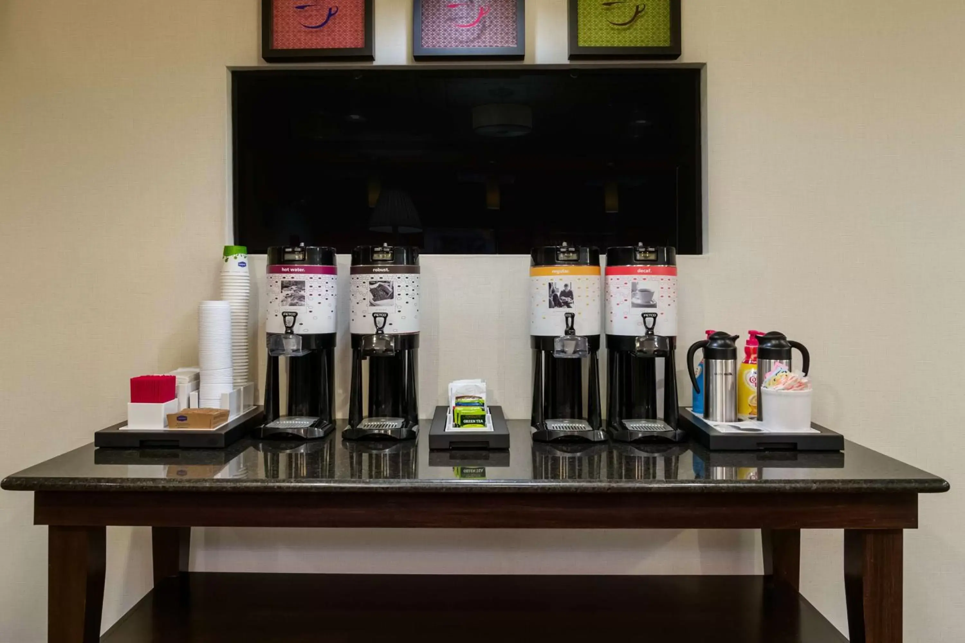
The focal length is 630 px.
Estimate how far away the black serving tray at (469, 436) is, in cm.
143.9
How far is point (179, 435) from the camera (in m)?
1.466
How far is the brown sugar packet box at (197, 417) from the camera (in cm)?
147.7
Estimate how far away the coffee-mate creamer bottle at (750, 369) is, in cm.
162.4
